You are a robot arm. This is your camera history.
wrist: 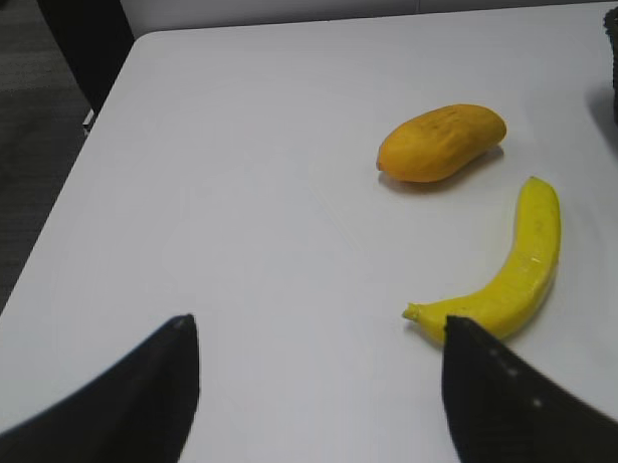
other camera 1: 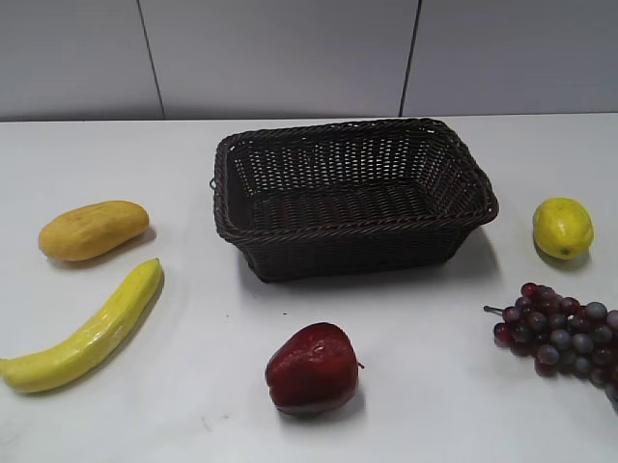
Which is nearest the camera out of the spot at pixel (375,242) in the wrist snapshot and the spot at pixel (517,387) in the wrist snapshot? spot at pixel (517,387) in the wrist snapshot
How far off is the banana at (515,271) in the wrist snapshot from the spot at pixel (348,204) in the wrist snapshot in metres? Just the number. 0.146
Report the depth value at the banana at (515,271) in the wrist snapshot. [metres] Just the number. 0.349
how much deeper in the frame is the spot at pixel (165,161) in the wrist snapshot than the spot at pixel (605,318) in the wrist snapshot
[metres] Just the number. 0.127
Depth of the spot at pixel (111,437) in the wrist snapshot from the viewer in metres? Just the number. 0.075
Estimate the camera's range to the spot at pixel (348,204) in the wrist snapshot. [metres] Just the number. 0.430
